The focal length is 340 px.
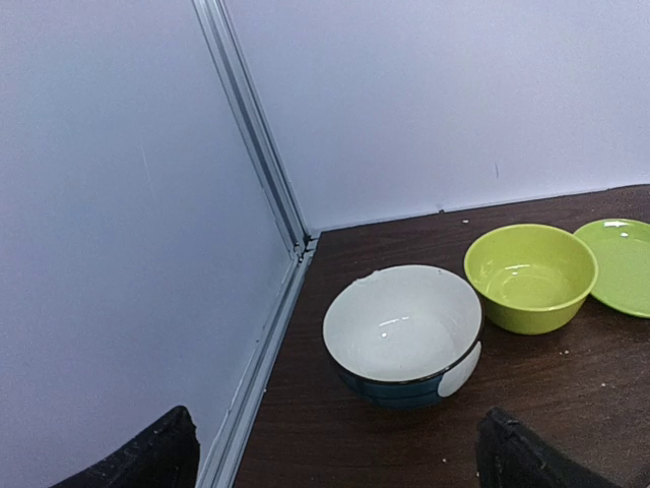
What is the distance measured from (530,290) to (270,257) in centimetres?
32.8

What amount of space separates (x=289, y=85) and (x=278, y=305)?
0.290 metres

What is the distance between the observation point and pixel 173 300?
0.915 feet

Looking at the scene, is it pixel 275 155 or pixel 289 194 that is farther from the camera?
pixel 289 194

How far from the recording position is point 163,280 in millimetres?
271

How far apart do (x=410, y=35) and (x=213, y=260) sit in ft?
1.175

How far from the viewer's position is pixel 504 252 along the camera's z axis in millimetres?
292

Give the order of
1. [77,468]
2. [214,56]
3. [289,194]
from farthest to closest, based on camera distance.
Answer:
[289,194]
[214,56]
[77,468]

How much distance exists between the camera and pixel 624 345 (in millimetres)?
200

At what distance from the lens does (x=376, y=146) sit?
0.452 metres

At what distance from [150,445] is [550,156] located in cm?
52.2

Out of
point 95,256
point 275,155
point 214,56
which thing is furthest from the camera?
point 275,155

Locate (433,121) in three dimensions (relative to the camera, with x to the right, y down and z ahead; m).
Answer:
(0.132, -0.175, 0.417)

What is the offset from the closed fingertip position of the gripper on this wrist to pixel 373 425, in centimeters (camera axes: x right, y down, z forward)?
(2.8, 7.2, 13.5)

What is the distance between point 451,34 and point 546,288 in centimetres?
31.9

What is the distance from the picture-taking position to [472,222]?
409mm

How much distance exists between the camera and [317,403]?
0.259 metres

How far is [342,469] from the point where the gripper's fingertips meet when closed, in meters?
0.145

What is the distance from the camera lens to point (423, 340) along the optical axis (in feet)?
0.846

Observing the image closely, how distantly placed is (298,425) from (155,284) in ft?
0.539

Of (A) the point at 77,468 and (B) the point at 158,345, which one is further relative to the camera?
(B) the point at 158,345

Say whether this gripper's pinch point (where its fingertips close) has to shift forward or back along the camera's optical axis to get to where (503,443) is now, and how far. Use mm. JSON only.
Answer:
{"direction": "back", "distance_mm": 17}

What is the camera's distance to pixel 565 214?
14.29 inches

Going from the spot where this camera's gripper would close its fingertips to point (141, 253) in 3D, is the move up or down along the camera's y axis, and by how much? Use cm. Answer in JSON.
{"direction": "up", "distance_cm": 5.3}

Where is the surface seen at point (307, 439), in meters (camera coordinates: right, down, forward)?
(-0.020, 0.139, 0.231)

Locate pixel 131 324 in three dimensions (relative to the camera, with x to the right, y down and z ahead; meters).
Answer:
(-0.156, 0.054, 0.229)

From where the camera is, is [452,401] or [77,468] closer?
[77,468]
